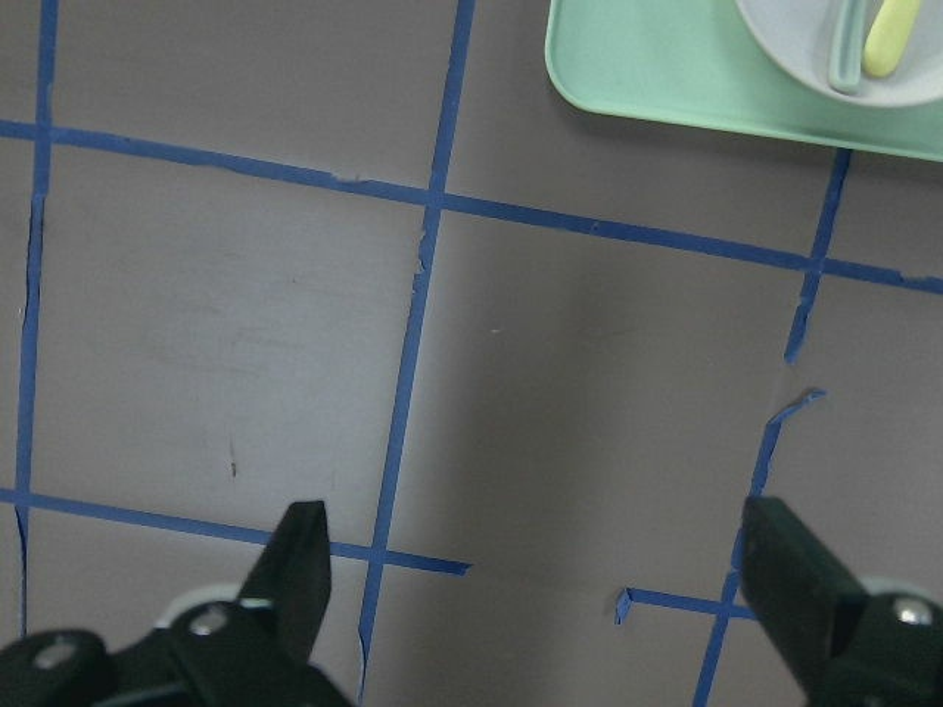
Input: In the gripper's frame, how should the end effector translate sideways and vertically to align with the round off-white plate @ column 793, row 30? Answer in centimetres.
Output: Right 16.2 centimetres; up 17.1 centimetres
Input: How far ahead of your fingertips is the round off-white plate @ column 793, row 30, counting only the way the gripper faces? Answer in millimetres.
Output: Around 284 millimetres
